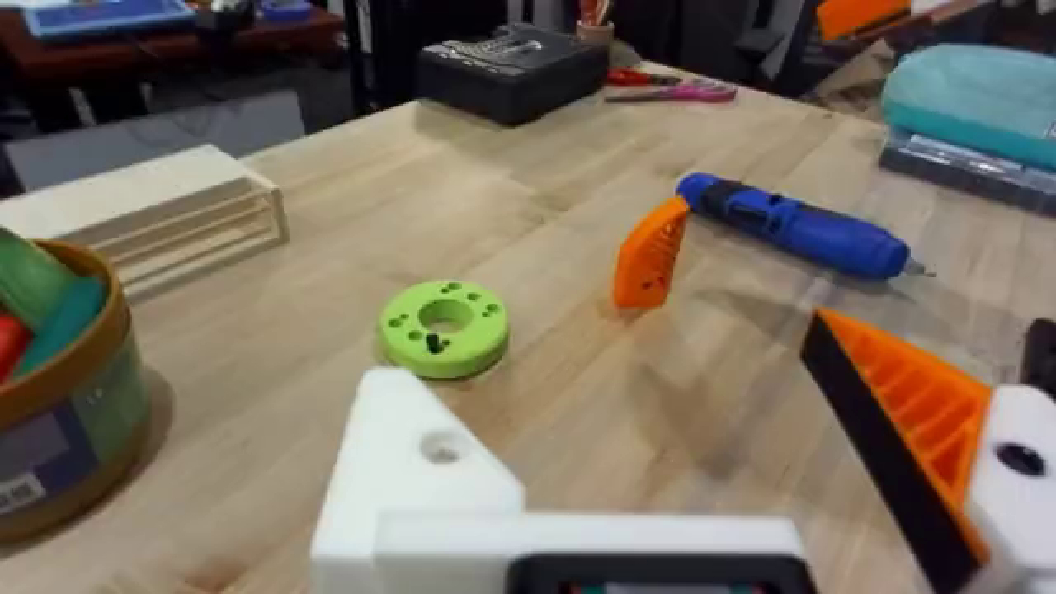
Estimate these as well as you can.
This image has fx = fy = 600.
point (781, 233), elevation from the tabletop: 23 millimeters
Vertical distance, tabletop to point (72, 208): 52 millimeters
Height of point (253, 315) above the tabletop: 0 millimeters
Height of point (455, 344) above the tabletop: 20 millimeters
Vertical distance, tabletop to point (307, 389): 0 millimeters
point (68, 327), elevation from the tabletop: 91 millimeters
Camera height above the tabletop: 287 millimeters
